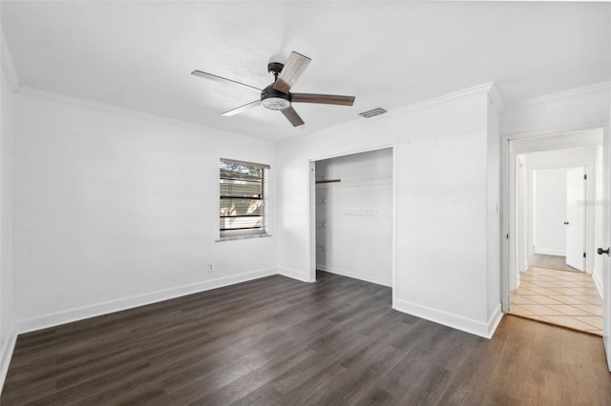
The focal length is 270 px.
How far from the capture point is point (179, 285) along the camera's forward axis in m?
3.92

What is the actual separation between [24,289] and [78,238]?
66cm

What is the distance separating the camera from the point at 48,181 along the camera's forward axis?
2.93 m

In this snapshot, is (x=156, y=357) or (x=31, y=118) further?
(x=31, y=118)

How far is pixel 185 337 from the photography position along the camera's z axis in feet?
8.90

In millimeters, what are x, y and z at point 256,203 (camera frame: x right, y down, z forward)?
(-932, 9, 5035)

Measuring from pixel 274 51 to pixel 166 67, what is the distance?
1033 mm

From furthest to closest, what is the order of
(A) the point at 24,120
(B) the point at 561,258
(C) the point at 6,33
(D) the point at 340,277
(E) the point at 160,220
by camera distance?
1. (B) the point at 561,258
2. (D) the point at 340,277
3. (E) the point at 160,220
4. (A) the point at 24,120
5. (C) the point at 6,33

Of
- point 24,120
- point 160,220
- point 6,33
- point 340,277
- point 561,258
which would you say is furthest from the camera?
point 561,258

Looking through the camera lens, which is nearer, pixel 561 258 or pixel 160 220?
pixel 160 220

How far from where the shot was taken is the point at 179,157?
3.94 m

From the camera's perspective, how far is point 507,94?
2.94 metres

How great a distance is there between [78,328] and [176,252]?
132 cm

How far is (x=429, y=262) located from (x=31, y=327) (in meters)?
4.43

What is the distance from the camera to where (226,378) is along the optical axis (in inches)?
81.7

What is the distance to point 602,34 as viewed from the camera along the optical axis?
1.88 metres

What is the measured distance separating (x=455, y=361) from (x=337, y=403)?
3.90 ft

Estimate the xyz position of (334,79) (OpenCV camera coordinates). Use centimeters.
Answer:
(28, -121, 260)

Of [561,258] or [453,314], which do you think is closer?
[453,314]

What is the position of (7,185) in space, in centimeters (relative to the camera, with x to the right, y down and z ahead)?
(-266, -16, 237)

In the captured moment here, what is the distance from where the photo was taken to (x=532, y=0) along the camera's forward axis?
1587mm

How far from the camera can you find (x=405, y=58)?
2.24m

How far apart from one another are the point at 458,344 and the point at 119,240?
4042 millimetres
